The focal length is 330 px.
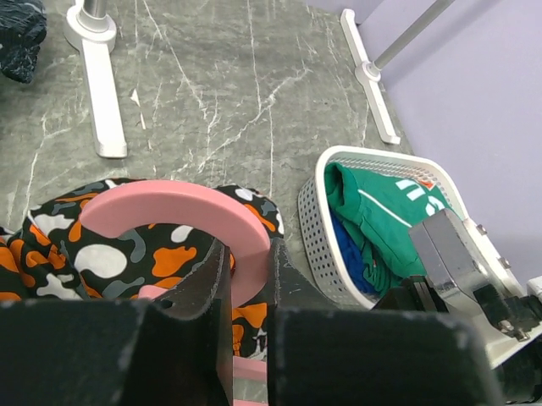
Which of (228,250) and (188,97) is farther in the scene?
(188,97)

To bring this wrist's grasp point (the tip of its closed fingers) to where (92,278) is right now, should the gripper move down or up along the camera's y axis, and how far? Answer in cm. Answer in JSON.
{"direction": "down", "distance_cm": 4.3}

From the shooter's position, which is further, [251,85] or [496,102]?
[496,102]

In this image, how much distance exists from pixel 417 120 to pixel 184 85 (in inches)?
22.53

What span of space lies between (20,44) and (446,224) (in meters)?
0.395

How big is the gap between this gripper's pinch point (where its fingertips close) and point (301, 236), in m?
0.352

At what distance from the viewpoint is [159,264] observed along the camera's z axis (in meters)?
0.281

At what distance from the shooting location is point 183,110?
1.537 ft

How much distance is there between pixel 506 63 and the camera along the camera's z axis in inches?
25.02

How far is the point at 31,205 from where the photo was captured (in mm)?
331

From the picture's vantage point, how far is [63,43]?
41.0cm

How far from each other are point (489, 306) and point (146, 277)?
0.791 feet

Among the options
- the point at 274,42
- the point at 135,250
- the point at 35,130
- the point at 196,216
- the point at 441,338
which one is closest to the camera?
the point at 441,338

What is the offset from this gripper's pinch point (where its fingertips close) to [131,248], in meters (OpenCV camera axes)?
(-0.111, 0.019, 0.130)

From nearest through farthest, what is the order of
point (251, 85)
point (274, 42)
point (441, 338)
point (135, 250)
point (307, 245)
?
point (441, 338)
point (135, 250)
point (307, 245)
point (251, 85)
point (274, 42)

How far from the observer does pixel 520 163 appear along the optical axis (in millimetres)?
638

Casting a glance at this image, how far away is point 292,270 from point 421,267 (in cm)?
40.8

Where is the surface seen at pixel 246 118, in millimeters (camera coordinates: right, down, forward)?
(-38, -137, 525)

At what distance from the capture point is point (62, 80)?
15.45 inches

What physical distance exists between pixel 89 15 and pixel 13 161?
19.7cm

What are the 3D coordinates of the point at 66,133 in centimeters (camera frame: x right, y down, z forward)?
(-23.1, -8.2, 37.3)

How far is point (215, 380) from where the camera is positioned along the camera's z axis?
0.203 ft

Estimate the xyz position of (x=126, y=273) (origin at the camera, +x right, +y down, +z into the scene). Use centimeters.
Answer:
(-12.0, 5.7, 27.6)

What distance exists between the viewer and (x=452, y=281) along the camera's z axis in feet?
0.488

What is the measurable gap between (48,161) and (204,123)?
20.4cm

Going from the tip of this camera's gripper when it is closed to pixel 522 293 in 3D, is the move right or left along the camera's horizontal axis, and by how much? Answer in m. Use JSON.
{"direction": "right", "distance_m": 0.114}

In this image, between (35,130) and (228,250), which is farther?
(35,130)
